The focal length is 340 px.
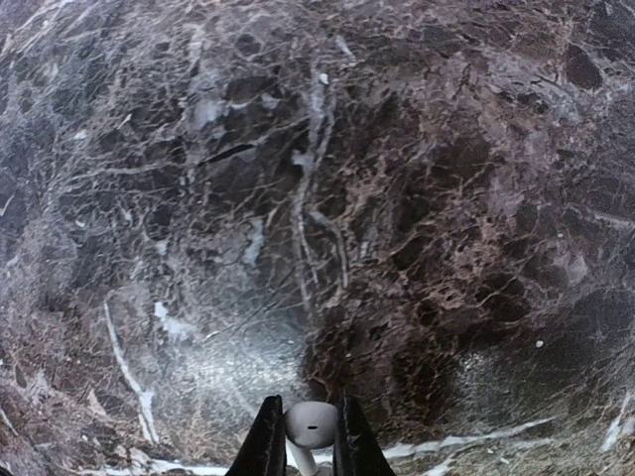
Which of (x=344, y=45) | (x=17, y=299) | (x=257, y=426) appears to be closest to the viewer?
(x=257, y=426)

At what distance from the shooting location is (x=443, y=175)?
9.6 centimetres

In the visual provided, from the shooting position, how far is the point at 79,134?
126 mm

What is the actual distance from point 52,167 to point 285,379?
0.146 metres

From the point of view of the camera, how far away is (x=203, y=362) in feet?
0.388

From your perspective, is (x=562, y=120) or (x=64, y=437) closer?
(x=562, y=120)

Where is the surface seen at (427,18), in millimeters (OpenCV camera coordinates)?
(40, -73, 92)

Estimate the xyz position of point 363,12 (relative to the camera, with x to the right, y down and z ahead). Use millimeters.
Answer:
(19, -77, 97)

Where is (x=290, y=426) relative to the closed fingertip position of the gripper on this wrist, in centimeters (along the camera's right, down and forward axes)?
(-0.5, -0.6, -1.9)

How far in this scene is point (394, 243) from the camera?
10.0cm

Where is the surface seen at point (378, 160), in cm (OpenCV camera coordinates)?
(2.1, -2.4, 10.0)

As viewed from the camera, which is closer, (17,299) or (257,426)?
(257,426)

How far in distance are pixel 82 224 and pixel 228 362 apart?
89 millimetres

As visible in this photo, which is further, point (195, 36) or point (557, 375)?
point (195, 36)

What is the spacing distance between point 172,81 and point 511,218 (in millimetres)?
128

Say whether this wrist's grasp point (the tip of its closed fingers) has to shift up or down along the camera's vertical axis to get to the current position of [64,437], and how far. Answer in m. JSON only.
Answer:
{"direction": "down", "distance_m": 0.072}

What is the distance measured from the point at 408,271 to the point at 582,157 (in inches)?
2.82

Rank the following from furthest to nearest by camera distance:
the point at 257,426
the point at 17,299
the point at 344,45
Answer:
the point at 17,299
the point at 344,45
the point at 257,426

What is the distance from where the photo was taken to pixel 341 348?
10.6 centimetres

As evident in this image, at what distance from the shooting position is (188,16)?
4.37 inches

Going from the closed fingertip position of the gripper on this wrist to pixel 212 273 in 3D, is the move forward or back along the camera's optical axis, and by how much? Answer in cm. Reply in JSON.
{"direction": "forward", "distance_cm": 2.1}

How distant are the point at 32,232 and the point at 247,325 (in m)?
0.132

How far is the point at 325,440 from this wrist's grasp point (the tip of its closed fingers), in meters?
0.026

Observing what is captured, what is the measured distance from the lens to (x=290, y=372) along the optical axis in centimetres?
11.1

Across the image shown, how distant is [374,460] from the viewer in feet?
0.199

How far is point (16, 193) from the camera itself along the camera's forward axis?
142mm

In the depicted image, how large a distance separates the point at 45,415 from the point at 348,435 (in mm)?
208
